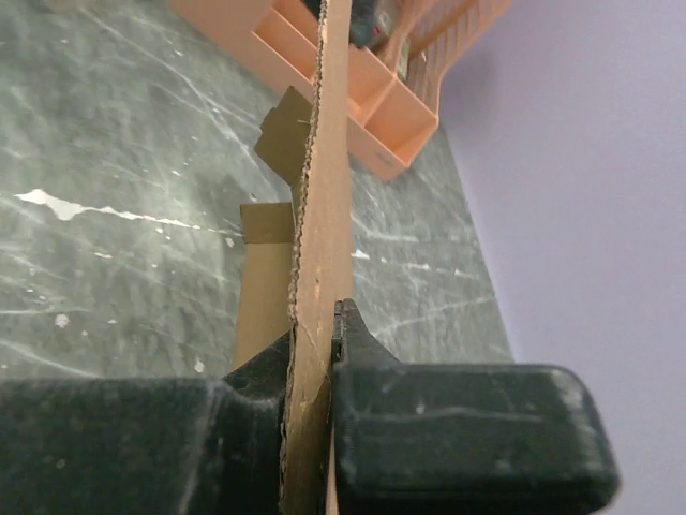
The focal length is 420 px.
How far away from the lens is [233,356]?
1.094 ft

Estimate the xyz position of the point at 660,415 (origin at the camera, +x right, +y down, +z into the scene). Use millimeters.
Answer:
(373, 194, 501)

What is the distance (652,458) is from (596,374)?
10.7 cm

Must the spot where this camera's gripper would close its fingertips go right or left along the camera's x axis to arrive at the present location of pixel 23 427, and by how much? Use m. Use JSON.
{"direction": "left", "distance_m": 0.022}

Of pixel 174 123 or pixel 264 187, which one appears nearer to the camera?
pixel 174 123

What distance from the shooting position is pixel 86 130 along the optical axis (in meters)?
0.324

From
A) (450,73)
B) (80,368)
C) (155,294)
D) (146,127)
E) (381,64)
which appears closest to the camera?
(80,368)

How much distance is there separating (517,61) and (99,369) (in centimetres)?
75.1

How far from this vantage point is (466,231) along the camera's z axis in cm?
68.5

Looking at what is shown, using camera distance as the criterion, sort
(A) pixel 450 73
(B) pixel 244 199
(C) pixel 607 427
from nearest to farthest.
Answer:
(B) pixel 244 199, (C) pixel 607 427, (A) pixel 450 73

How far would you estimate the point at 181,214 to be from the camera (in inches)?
13.82

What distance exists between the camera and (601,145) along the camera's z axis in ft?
1.954

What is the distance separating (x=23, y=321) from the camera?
252 mm

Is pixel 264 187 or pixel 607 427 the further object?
pixel 607 427

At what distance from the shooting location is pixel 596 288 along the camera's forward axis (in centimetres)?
57.4

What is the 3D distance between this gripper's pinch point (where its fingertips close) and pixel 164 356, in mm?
206

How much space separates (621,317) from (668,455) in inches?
6.51

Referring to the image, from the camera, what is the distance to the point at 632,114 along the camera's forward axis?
57.1cm

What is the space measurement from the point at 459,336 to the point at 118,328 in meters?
0.408

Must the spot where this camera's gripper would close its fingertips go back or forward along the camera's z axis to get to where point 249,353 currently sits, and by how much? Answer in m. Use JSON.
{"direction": "forward", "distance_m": 0.185}

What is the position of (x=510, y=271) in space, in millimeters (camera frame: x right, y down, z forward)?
(255, 28, 671)

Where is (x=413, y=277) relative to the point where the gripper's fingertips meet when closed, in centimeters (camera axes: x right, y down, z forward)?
(8.2, 1.2, 38.7)

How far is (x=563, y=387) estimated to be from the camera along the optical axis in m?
0.034

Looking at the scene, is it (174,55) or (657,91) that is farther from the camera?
(657,91)

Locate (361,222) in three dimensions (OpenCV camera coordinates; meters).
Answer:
(0.013, -0.038, 0.510)

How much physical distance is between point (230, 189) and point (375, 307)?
19.8cm

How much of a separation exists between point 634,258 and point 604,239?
44 millimetres
